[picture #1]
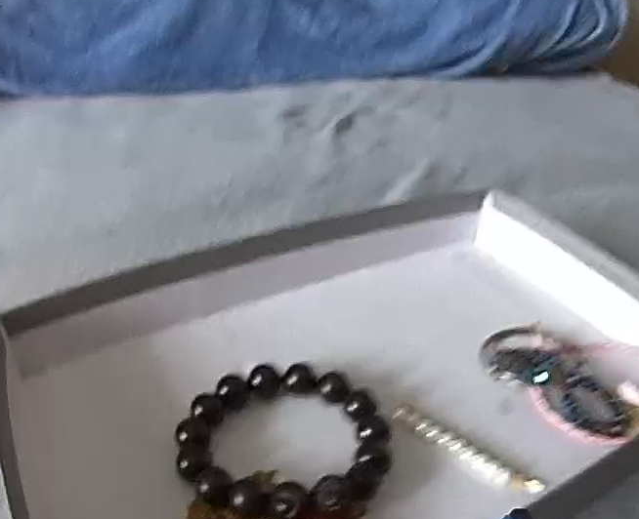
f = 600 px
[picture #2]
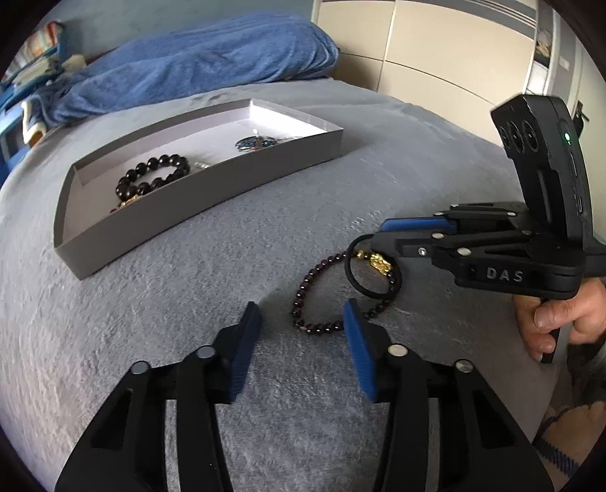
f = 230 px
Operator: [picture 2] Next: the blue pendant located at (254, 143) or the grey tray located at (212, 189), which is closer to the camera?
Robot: grey tray
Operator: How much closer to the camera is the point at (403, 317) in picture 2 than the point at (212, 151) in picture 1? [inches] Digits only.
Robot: 15.7
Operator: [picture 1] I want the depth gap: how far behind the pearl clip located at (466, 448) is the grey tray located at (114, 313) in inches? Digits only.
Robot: 2.1
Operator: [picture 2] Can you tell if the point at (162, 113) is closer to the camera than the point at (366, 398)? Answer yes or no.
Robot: no
